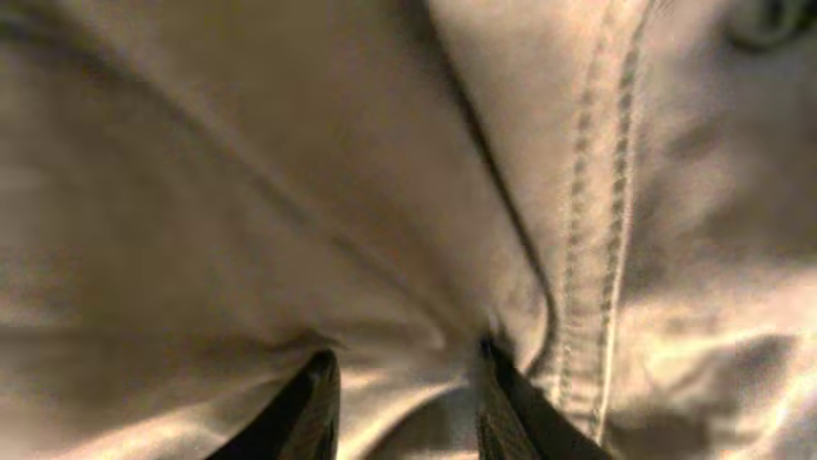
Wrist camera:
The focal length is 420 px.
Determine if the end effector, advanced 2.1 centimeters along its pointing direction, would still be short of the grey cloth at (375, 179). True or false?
false
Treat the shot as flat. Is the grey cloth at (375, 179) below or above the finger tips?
above
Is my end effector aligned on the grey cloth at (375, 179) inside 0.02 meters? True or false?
false
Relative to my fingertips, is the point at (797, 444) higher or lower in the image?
lower
